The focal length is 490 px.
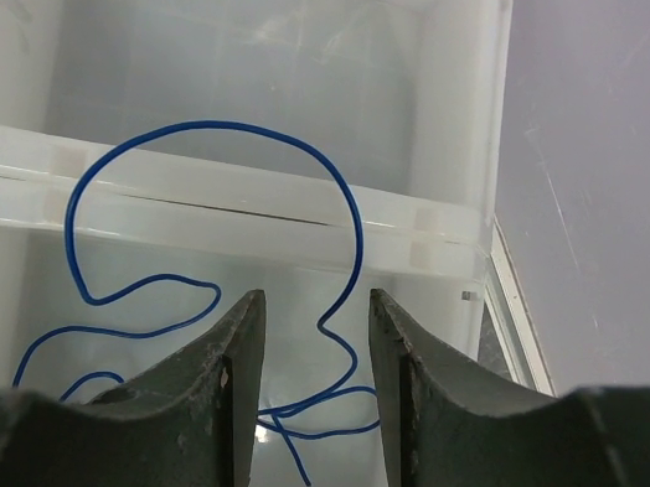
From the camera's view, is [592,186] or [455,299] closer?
[455,299]

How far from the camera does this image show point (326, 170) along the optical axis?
8.17 inches

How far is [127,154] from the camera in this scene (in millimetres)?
111

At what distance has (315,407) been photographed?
0.204 metres

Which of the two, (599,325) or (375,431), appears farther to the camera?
(599,325)

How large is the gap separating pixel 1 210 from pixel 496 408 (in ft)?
0.350

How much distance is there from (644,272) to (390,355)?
156 millimetres

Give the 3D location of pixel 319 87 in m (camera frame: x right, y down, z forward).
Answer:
(-0.002, -0.067, 0.207)

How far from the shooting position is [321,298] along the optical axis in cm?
20.4

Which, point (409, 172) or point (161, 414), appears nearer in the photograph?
point (161, 414)

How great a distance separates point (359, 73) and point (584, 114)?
0.321 feet

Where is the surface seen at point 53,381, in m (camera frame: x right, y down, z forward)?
(-0.098, 0.050, 0.173)

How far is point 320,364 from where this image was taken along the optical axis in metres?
0.204

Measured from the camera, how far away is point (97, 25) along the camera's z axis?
180 mm

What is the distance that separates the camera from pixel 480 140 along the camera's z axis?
180mm

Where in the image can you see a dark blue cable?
(227, 124)

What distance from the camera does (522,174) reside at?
0.815 feet

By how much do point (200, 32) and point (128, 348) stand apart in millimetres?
126
